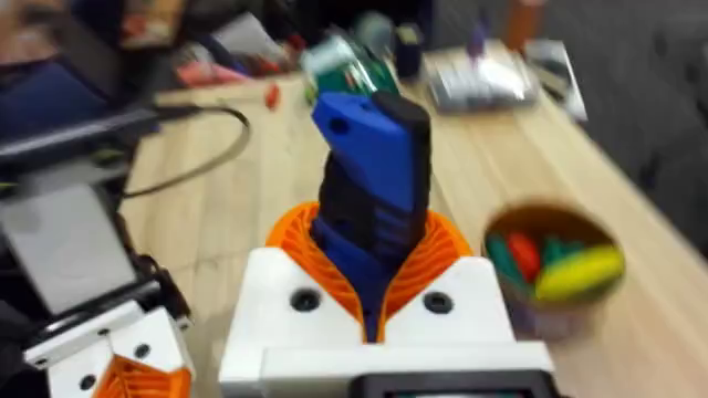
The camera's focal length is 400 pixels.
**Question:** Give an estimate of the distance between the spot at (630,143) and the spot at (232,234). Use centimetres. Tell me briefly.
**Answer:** Approximately 202.1 centimetres.

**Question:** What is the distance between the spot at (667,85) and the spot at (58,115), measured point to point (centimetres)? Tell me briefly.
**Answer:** Best guess: 273.3 centimetres.

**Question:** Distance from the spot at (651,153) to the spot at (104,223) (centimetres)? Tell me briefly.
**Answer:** Around 221.4 centimetres, point to point.

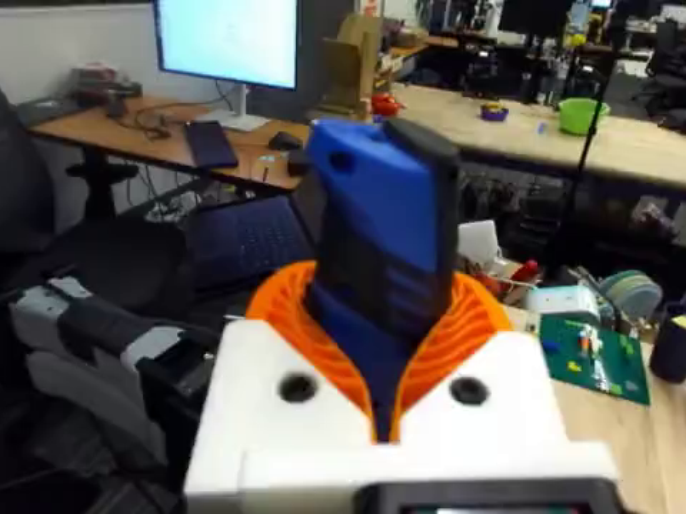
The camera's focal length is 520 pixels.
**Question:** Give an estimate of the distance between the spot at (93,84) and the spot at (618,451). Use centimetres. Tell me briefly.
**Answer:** Approximately 233.6 centimetres.

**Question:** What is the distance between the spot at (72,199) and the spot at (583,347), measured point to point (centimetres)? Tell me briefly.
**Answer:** Best guess: 245.1 centimetres.

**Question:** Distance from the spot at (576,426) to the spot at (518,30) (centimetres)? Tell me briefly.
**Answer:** Around 461.1 centimetres, point to point.

